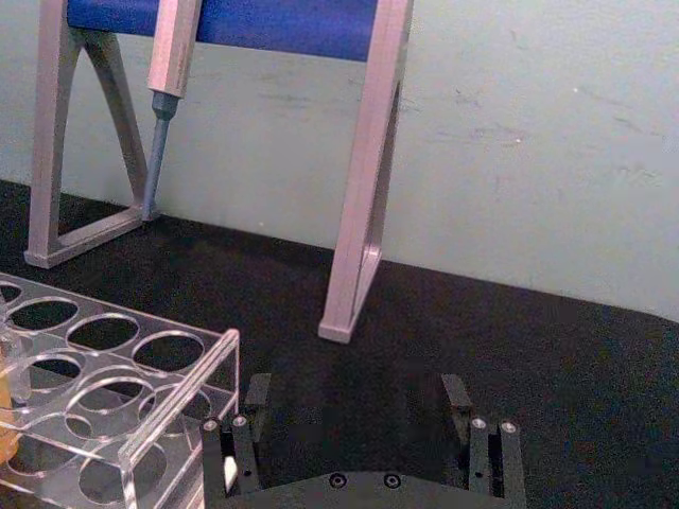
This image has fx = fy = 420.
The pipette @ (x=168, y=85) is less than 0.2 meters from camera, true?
No.
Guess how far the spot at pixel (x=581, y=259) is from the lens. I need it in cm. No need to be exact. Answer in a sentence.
The camera is separated from the spot at pixel (x=581, y=259) by 44 centimeters.
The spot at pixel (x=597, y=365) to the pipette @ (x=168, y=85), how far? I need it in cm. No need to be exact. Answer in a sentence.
A string stretched from the spot at pixel (x=597, y=365) to the pipette @ (x=168, y=85) would measure 40 centimeters.
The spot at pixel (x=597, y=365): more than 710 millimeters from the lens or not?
No.
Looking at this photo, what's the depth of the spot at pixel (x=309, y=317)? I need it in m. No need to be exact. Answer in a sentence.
The spot at pixel (x=309, y=317) appears at a camera distance of 0.35 meters.
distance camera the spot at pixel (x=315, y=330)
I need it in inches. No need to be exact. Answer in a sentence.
From the viewpoint of this photo, the spot at pixel (x=315, y=330) is 13 inches away.
